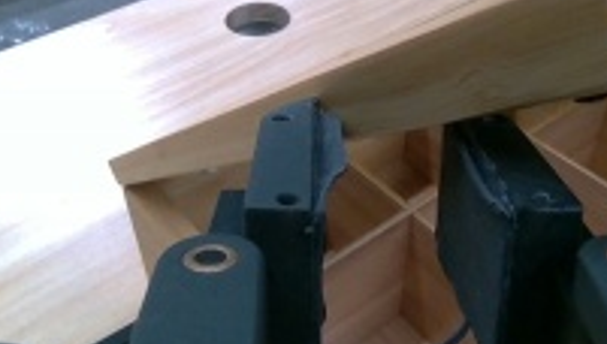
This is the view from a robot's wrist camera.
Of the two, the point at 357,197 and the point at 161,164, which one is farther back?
the point at 357,197
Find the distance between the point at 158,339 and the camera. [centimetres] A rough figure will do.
6 centimetres
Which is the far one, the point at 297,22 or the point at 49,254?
the point at 297,22
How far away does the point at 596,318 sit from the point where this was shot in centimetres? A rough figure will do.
7 centimetres
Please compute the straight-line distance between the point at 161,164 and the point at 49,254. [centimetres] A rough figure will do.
14 centimetres
